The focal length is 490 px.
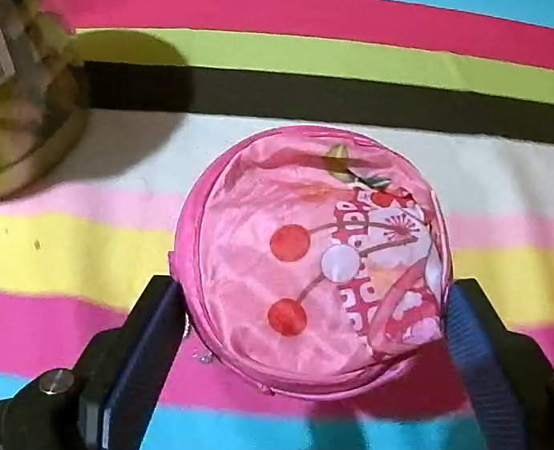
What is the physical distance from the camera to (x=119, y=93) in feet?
0.963

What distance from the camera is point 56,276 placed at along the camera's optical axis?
223mm

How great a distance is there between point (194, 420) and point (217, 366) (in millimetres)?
26

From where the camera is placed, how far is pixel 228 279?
0.378 feet

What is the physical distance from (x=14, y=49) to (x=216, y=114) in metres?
0.127

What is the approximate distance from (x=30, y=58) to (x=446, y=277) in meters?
0.212

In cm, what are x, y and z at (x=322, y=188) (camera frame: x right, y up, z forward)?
(1.1, 0.9, 12.0)

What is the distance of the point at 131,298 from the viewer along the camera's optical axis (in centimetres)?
22.1

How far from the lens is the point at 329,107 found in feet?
0.972

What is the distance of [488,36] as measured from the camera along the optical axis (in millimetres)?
353

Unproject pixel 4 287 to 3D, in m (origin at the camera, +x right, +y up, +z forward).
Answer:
(-0.135, -0.035, 0.219)

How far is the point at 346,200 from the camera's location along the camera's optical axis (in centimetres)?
11.8

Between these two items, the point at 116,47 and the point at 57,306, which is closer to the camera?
the point at 57,306

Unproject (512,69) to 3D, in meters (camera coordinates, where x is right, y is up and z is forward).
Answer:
(0.179, 0.114, 0.332)

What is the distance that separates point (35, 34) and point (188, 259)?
16.8cm

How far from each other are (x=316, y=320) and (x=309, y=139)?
0.047 metres

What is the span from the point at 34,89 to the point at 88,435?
205 mm

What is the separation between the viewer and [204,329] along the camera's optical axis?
116 mm

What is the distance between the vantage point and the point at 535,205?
10.23 inches

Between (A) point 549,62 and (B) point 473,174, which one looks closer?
(B) point 473,174

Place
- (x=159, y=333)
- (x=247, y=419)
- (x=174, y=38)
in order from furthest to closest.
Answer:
(x=174, y=38), (x=247, y=419), (x=159, y=333)

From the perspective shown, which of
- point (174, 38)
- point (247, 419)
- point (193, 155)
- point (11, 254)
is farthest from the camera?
point (174, 38)

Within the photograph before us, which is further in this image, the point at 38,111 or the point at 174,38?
the point at 174,38
